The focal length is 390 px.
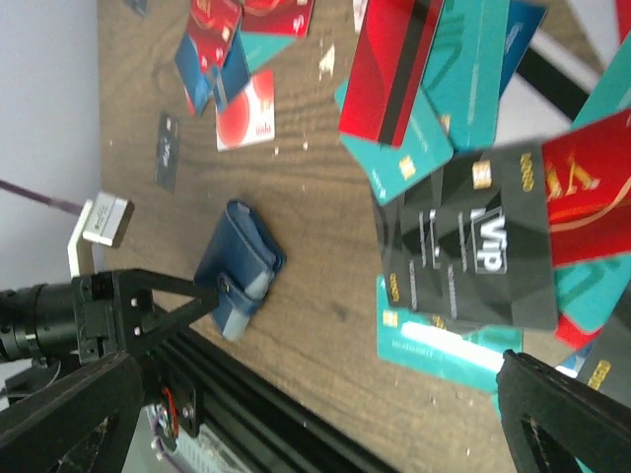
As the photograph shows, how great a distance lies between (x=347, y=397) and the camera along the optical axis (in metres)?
0.27

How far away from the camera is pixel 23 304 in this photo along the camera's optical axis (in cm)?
28.7

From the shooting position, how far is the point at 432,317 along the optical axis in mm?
215

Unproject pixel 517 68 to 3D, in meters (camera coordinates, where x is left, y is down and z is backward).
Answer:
(-0.094, -0.077, -0.176)

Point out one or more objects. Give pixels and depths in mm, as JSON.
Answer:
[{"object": "small white block", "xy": [104, 219], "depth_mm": 313}]

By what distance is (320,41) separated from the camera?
262 millimetres

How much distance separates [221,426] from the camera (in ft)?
1.32

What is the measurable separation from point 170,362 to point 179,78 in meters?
0.32

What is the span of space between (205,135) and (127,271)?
16.3cm

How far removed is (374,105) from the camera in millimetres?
232

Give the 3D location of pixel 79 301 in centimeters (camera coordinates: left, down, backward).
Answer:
(17.1, 4.7, -27.8)

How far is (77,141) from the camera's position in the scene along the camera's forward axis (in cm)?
64.9

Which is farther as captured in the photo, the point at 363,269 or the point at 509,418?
the point at 363,269

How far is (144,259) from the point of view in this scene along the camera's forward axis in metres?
0.52

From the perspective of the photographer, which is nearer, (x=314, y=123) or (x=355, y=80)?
(x=355, y=80)

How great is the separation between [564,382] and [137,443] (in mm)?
679

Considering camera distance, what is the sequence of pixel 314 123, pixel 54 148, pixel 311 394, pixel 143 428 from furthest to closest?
pixel 54 148 → pixel 143 428 → pixel 311 394 → pixel 314 123

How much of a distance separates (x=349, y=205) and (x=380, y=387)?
0.12 meters
